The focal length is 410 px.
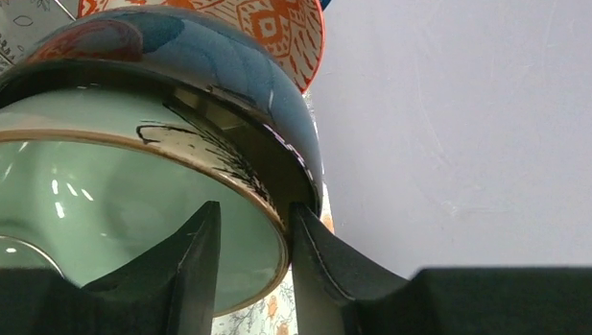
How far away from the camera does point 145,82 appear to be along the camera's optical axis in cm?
10.4

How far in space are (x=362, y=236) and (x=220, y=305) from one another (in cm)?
50.1

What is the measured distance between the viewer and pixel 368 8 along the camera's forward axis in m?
0.550

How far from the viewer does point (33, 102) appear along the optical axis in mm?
101

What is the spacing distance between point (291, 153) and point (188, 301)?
54mm

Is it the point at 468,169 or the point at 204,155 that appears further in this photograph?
the point at 468,169

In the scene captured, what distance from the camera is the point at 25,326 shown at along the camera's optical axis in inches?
1.21

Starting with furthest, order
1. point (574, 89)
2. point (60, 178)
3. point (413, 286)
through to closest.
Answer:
point (574, 89) > point (60, 178) > point (413, 286)

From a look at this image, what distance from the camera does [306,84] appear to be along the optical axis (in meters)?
0.217

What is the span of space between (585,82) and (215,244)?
20.53 inches

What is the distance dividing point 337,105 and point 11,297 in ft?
1.908

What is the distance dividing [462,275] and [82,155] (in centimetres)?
14.9

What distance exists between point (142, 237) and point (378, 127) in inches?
18.19

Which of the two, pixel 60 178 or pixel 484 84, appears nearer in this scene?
pixel 60 178

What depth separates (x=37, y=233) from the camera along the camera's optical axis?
0.502 ft

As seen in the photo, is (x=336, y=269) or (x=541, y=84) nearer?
(x=336, y=269)

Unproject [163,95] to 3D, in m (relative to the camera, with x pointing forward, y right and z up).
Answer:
(0.107, -0.035, 0.019)

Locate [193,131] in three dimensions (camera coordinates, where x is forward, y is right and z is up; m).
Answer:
(0.107, -0.027, 0.010)

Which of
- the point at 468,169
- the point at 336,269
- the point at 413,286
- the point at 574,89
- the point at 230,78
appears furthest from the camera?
the point at 468,169

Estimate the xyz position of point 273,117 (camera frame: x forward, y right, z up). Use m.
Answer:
(0.118, -0.007, 0.014)

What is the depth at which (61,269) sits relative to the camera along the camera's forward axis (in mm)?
162

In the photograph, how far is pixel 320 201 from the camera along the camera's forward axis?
0.138 meters

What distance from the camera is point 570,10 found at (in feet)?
1.561
